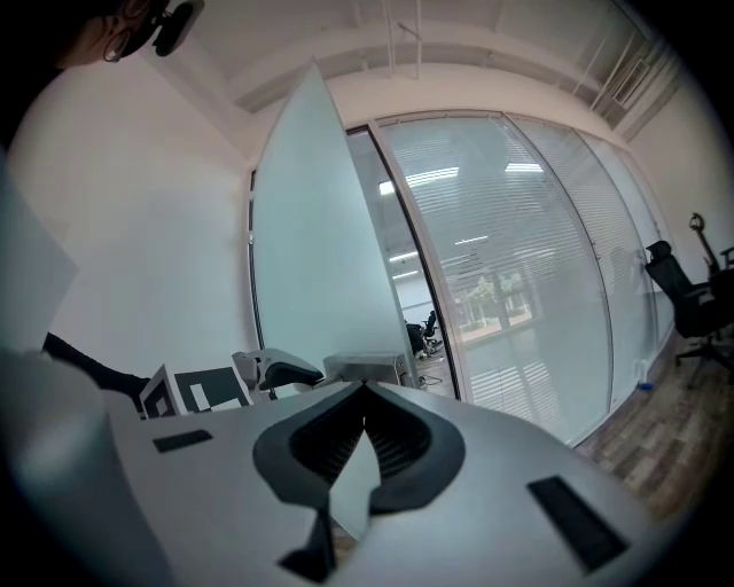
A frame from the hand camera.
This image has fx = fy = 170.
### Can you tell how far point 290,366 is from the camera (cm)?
22.3 cm

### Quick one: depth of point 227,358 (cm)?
64.7 cm

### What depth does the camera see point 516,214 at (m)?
0.687 m

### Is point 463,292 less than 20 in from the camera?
No

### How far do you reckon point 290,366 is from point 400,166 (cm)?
102.7 cm

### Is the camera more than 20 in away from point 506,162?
Yes

